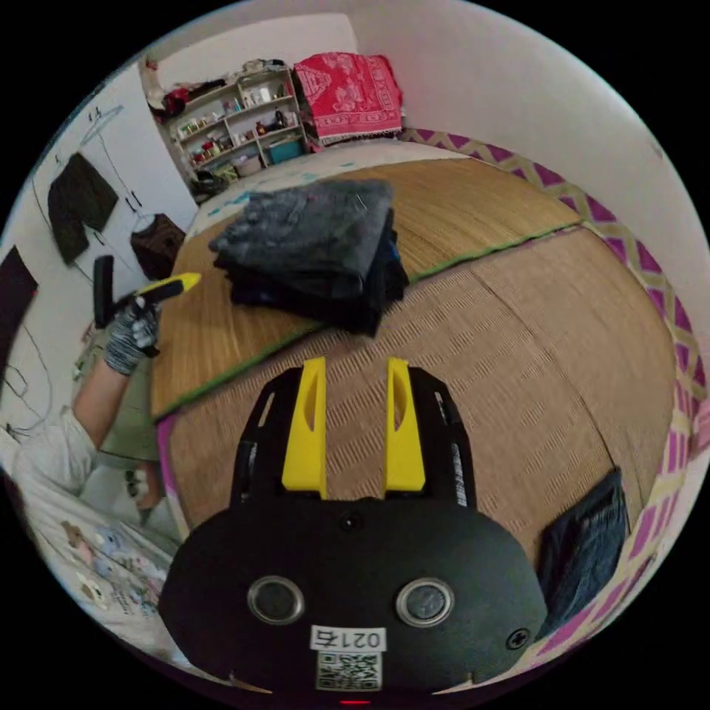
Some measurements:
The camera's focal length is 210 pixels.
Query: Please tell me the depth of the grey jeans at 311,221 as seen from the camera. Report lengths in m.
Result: 0.328
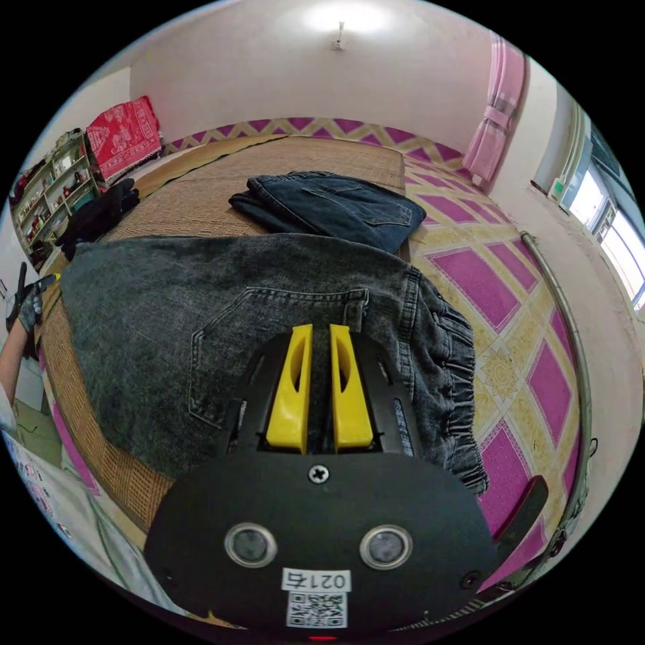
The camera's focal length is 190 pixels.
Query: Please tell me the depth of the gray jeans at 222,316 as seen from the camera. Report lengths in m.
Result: 0.216
